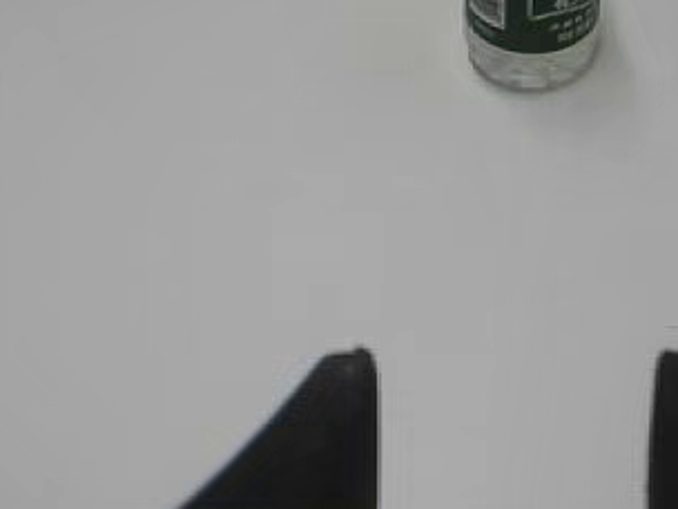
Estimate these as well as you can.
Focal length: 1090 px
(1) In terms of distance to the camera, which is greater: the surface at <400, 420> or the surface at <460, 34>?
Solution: The surface at <460, 34> sits farther back.
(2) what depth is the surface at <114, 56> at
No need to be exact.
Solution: Looks like 50 centimetres.
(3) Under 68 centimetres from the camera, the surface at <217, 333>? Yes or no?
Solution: Yes.
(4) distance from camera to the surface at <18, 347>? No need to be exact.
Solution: 42 centimetres or so.
